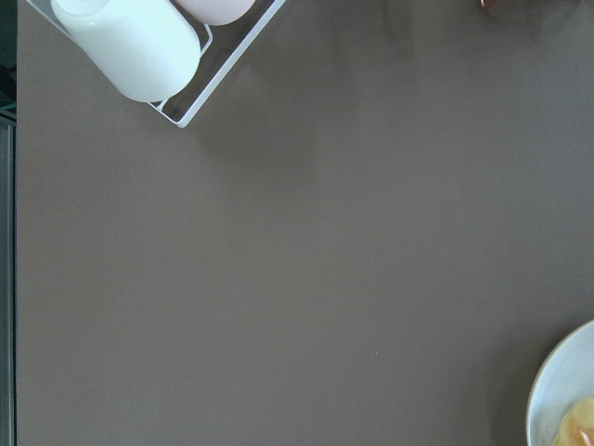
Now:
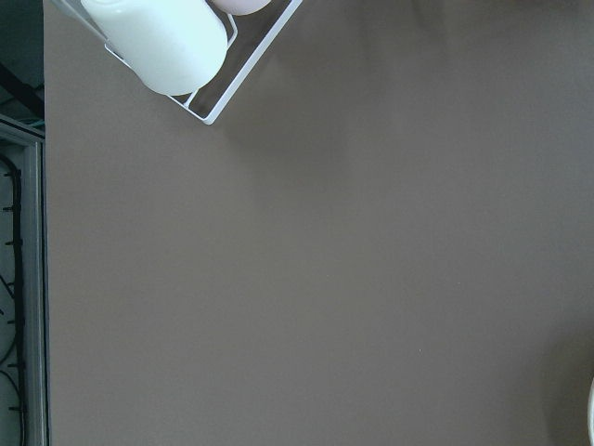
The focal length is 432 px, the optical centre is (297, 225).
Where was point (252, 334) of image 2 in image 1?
[218, 334]
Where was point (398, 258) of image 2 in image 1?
[360, 265]
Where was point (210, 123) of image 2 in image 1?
[183, 126]
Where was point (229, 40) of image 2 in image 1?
[203, 47]
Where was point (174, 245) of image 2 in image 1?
[144, 246]
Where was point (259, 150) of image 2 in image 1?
[230, 156]
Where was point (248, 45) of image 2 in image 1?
[223, 52]
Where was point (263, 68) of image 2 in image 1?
[237, 74]
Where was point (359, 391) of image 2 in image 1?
[319, 391]
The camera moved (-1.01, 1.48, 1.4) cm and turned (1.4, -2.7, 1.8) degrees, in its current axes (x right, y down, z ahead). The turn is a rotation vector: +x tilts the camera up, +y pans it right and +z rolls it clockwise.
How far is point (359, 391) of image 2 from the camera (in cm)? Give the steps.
Same point in image 1: (319, 391)
Lens distortion: small
With the camera's turn undone = (319, 391) rotated by (-1.4, 2.7, -1.8) degrees = (345, 403)
Shift in x = 345 - 359 = -14 px
Pixels from centre = 345 - 297 = 48 px
Depth = (focal length * move right - pixels from centre * move ahead) / shift = (432 * (-1.01) - 48 * 1.4) / (-14) = (-436.32 - 67.2) / (-14) = -503.52 / (-14) = 36.0 cm
